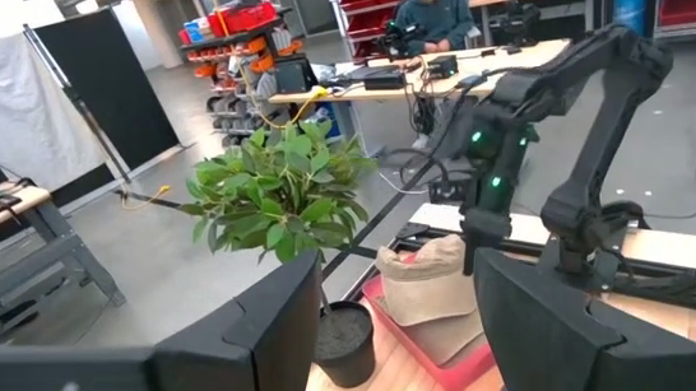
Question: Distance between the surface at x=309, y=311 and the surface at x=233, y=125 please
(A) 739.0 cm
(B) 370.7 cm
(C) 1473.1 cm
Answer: (B) 370.7 cm

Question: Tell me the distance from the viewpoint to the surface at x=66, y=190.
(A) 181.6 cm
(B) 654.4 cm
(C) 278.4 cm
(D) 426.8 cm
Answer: (D) 426.8 cm

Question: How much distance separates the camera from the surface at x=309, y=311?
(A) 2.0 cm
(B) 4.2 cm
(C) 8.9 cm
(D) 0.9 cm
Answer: (C) 8.9 cm

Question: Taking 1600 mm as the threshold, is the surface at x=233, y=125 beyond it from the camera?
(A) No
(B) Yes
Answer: (B) Yes

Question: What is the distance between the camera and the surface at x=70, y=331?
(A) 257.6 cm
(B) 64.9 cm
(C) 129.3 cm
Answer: (A) 257.6 cm

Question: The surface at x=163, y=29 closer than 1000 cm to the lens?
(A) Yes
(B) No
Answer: (A) Yes

